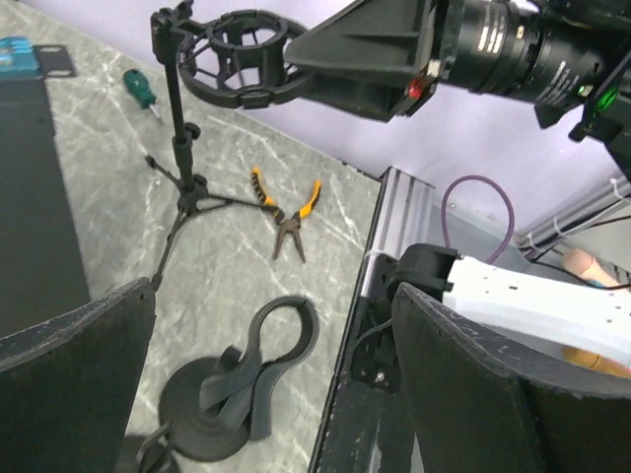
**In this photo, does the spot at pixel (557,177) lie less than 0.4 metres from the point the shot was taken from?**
no

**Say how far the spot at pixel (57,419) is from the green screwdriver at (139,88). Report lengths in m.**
0.631

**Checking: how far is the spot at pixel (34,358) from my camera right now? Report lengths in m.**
0.076

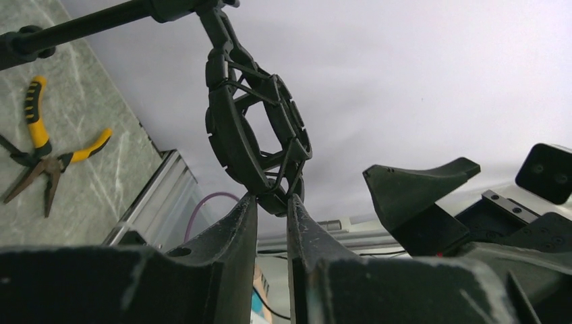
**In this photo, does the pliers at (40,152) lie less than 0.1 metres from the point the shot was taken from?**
no

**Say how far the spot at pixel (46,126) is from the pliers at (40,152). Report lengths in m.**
0.039

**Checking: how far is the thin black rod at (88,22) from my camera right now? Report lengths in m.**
0.165

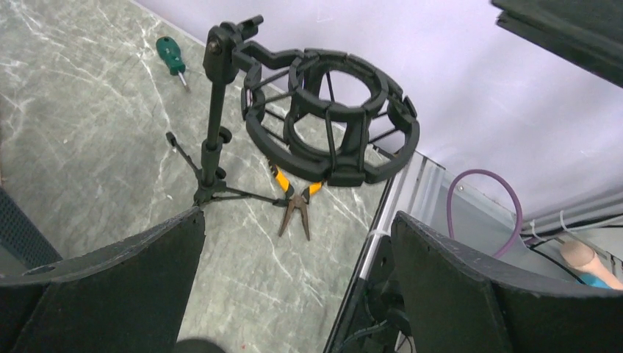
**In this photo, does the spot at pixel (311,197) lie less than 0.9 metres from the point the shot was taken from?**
yes

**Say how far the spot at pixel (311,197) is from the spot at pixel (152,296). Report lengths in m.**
0.403

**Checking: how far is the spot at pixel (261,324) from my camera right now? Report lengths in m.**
0.401

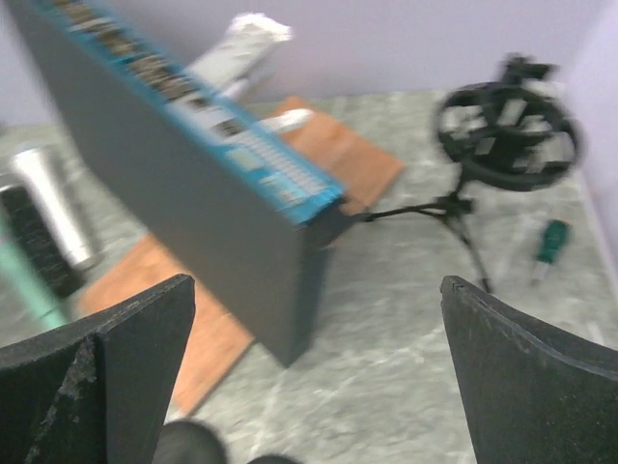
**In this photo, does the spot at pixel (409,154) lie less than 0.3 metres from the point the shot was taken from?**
no

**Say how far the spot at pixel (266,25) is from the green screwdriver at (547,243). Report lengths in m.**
0.428

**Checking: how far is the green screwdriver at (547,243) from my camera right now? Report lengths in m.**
0.527

